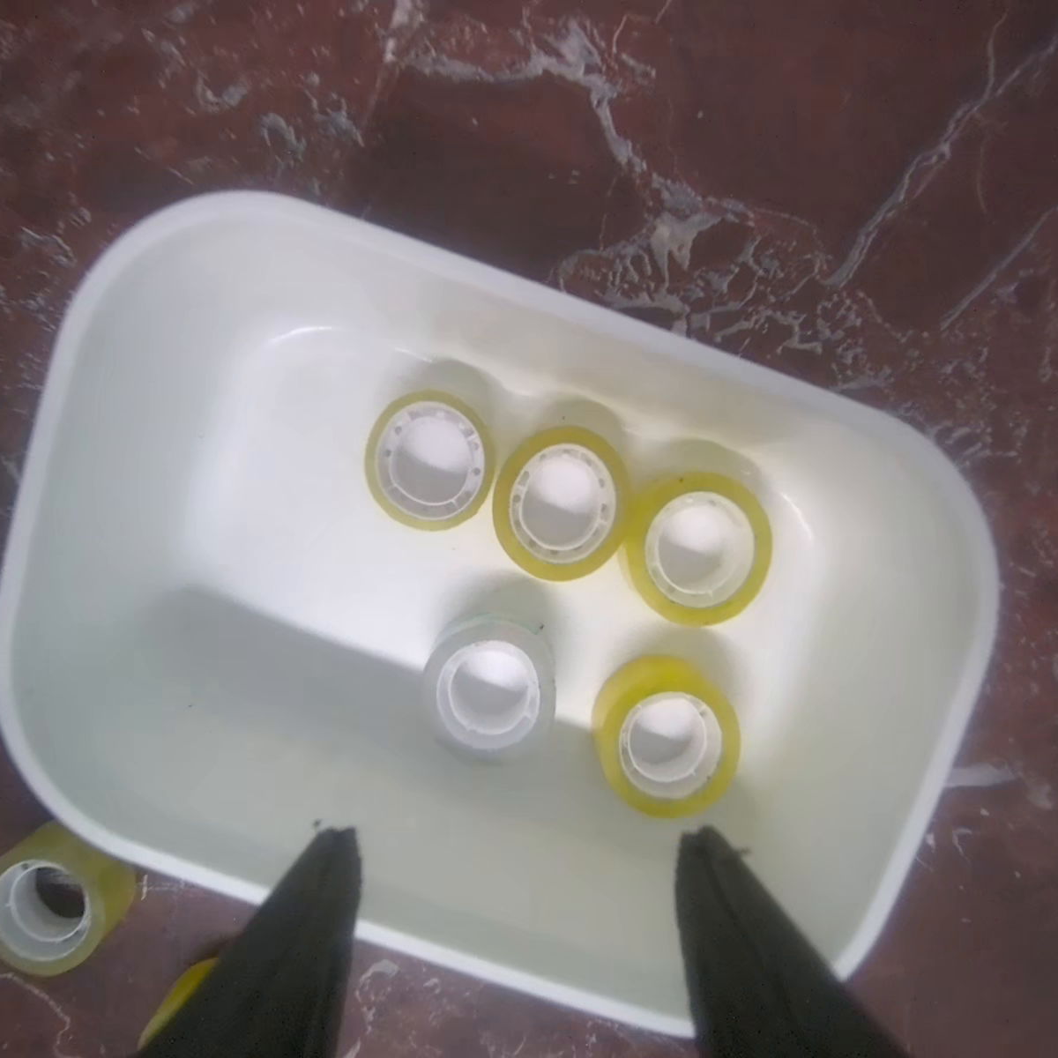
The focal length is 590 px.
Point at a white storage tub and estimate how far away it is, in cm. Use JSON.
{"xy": [220, 611], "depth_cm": 21.3}
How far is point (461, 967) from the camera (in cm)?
15.8
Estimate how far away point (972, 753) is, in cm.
22.4
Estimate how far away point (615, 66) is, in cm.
20.1
